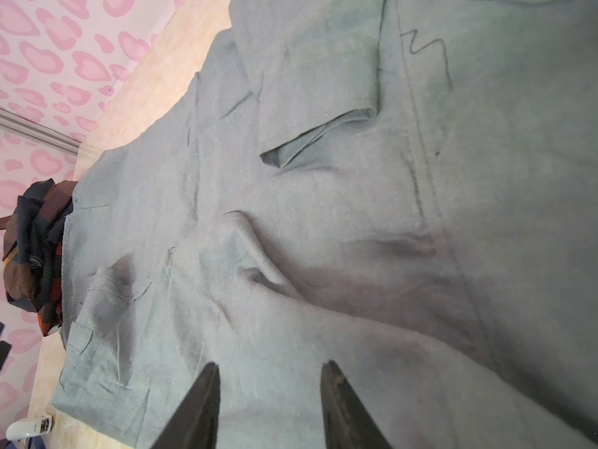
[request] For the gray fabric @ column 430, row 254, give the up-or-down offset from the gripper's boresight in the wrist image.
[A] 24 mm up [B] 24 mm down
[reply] A
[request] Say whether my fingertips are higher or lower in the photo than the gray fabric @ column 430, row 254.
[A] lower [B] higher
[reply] A
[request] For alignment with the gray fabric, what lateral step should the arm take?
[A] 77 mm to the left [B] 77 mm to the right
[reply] B
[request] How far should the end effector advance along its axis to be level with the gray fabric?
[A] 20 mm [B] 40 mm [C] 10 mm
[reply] B
